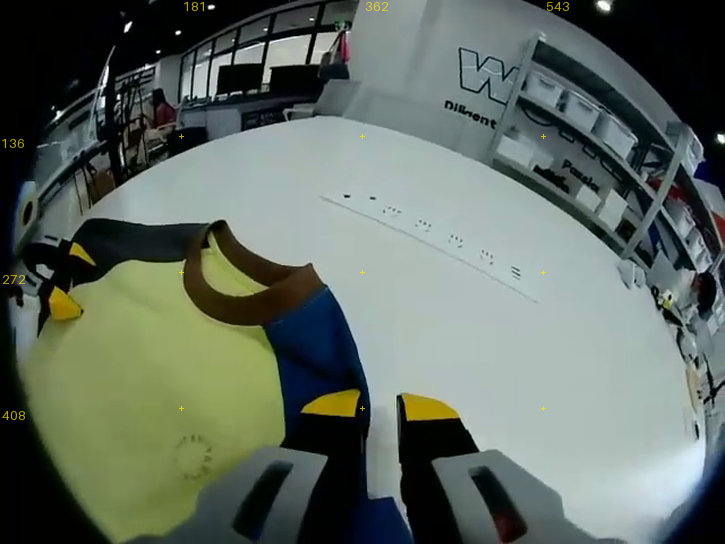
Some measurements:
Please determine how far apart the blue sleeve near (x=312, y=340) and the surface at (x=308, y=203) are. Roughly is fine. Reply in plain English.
My estimate is 18 cm.
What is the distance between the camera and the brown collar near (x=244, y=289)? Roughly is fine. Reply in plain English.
Somewhere near 16 cm.
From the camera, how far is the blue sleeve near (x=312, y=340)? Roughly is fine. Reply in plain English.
It's 14 cm away.
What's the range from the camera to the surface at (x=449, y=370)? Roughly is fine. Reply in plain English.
It's roughly 15 cm from the lens.
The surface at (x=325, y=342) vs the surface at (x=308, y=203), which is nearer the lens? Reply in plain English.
Going with the surface at (x=325, y=342).
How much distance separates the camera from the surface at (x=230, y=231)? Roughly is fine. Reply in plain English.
About 19 cm from the camera.
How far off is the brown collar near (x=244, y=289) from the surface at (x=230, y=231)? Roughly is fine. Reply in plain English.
That's roughly 8 cm.
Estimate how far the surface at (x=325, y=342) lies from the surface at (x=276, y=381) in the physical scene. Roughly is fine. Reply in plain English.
Roughly 4 cm.
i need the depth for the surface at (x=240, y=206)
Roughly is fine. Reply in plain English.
24 cm from the camera.
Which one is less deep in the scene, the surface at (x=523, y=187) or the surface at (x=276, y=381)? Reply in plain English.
Going with the surface at (x=276, y=381).
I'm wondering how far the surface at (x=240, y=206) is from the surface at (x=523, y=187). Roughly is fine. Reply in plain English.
Somewhere around 79 cm.
